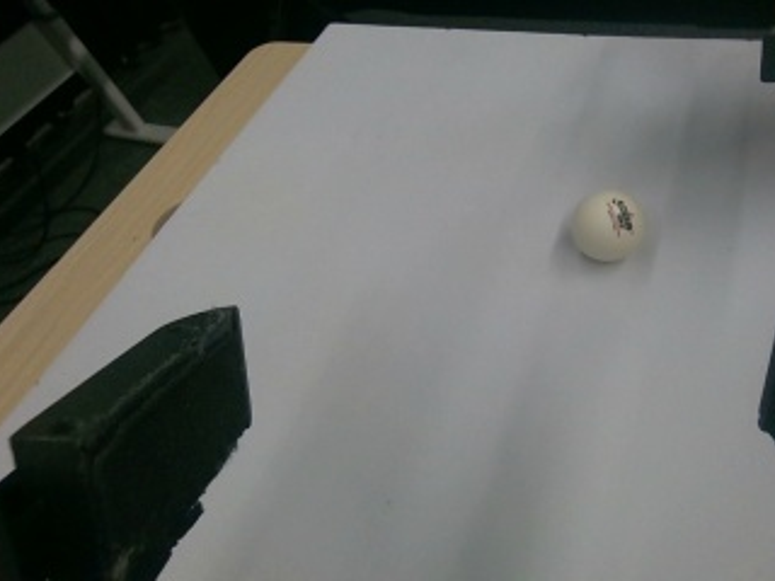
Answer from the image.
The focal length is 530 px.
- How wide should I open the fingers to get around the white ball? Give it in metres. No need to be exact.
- 0.04m.
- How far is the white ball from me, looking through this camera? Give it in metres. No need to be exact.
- 0.28m.
